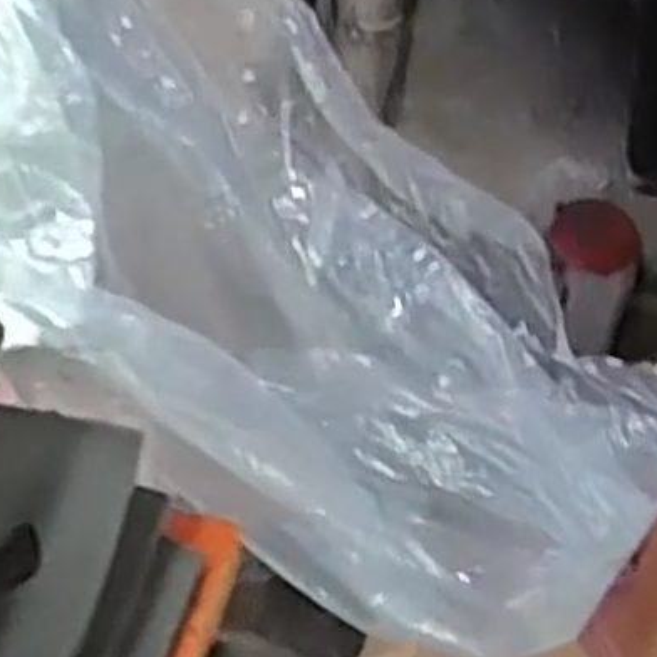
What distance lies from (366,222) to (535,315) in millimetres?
139

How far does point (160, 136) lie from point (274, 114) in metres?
0.18

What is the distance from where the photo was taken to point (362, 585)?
72.3 cm

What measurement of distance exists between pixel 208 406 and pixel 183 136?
0.524 ft

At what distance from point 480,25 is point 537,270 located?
108.8 centimetres

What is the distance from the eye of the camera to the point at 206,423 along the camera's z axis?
0.60 m

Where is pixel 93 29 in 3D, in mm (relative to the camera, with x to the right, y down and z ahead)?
(-123, -157, 647)

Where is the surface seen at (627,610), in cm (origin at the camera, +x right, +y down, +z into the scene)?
(42.5, 39.8, 178.7)

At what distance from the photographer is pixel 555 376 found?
85.3cm

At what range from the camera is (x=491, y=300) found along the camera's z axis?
876 millimetres

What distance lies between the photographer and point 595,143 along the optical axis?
1984mm

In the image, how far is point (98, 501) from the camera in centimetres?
56.7

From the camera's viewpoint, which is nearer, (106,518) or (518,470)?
(106,518)

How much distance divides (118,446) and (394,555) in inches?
5.99

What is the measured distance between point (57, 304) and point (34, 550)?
0.11 m

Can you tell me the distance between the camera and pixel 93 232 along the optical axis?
585mm

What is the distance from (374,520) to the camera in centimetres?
63.3

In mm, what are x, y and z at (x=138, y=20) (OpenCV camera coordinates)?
(-103, -167, 668)

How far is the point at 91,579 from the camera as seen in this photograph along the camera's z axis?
55.1 cm
